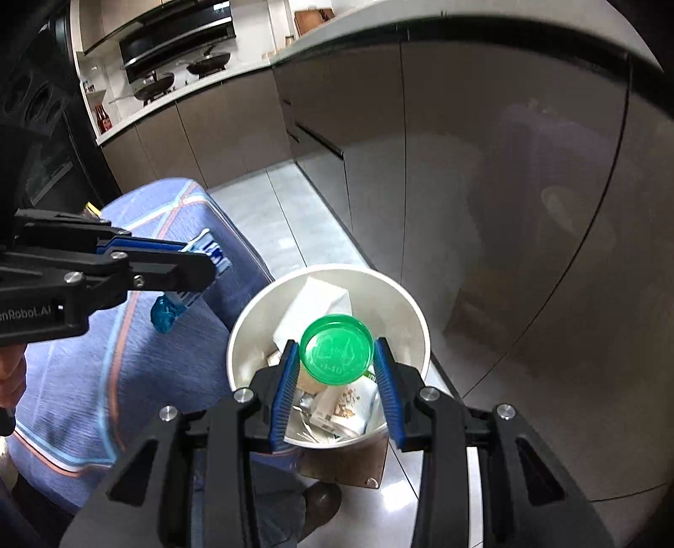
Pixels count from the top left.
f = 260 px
Please verify whether the lens is less than 240cm from the point at (145, 170).
Answer:
yes
If I'm looking through this camera, how far away is the point at (171, 233), in centimeters?
Answer:
22.5
From where this photo was taken, how far away is the point at (260, 451), in centimeters?
Answer:
6.7
